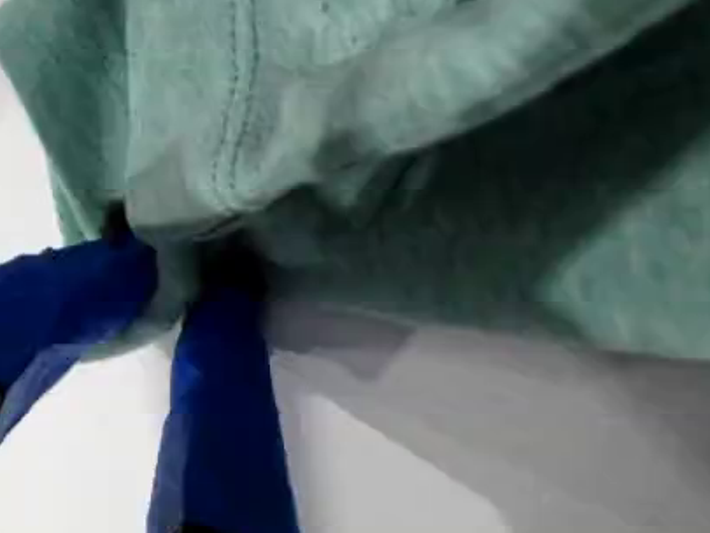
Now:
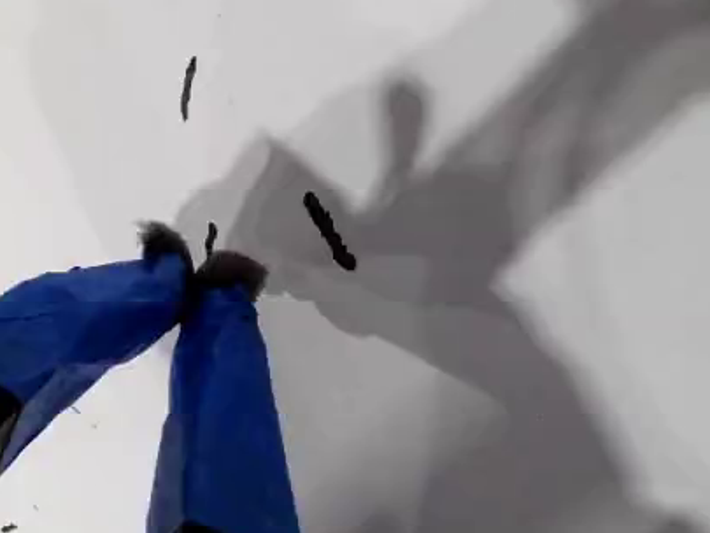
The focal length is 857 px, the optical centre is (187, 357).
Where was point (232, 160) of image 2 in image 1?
out of view
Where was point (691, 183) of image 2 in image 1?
out of view
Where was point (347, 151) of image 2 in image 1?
out of view
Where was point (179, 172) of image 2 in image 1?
out of view
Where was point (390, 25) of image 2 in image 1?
out of view
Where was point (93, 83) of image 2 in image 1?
out of view
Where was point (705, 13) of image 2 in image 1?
out of view
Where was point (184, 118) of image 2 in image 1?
out of view
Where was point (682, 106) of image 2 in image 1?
out of view
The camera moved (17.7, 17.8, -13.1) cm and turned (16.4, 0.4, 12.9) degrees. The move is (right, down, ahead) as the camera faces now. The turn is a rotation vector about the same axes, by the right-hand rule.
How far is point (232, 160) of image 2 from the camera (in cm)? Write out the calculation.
In image 1: out of view, so can't triangulate
Depth: about 18.3 cm
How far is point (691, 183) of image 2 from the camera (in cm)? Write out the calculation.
In image 1: out of view, so can't triangulate
Depth: about 13.3 cm
